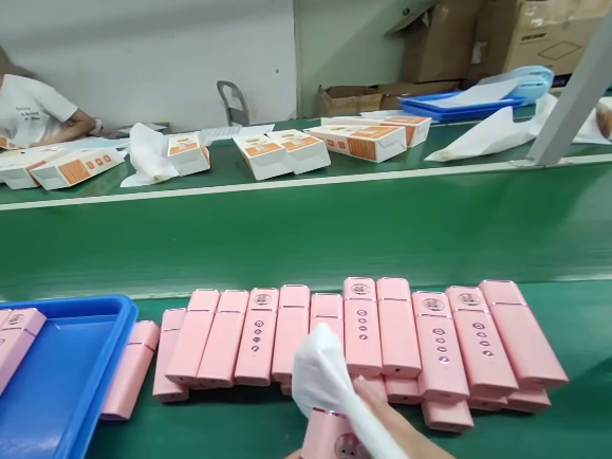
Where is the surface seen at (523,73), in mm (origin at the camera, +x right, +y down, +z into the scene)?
(667, -644, 1317)

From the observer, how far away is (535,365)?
266 mm

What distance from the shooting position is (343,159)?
2.930 ft

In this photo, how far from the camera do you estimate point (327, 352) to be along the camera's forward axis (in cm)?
19.5

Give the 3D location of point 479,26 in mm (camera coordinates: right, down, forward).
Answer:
(991, -1586, 2476)

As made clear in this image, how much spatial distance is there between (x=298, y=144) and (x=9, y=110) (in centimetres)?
157.0

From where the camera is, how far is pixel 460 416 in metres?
0.249

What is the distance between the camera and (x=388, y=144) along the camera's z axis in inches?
32.48

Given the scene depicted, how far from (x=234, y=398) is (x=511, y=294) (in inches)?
11.00

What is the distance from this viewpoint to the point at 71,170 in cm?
77.7

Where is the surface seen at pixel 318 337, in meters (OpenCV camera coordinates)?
(0.007, 0.091, 0.207)

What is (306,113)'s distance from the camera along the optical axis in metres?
3.226

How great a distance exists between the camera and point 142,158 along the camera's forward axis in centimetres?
81.6

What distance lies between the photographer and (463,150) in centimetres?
79.3
